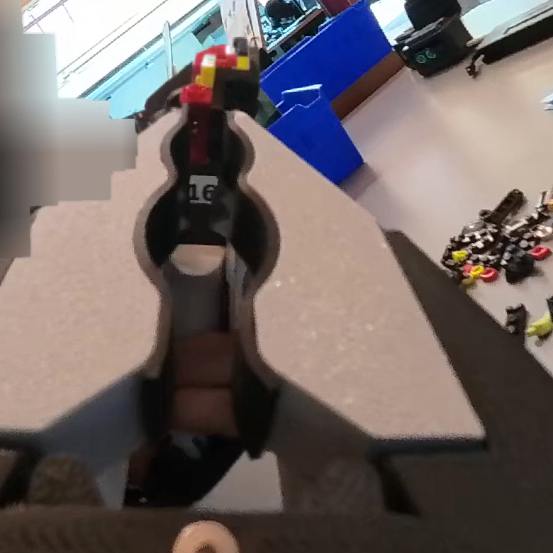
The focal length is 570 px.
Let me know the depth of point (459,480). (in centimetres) 7 cm
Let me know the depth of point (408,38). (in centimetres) 81 cm
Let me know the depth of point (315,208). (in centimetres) 10 cm
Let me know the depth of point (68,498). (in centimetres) 6 cm
